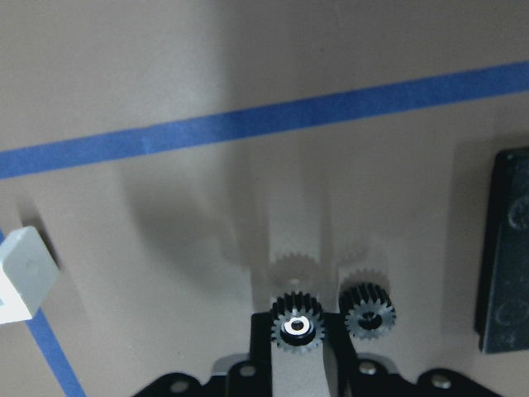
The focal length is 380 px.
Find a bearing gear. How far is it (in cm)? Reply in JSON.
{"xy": [298, 330], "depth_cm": 15.4}
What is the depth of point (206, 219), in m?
0.147
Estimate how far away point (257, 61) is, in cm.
12.4
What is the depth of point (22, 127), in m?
0.132
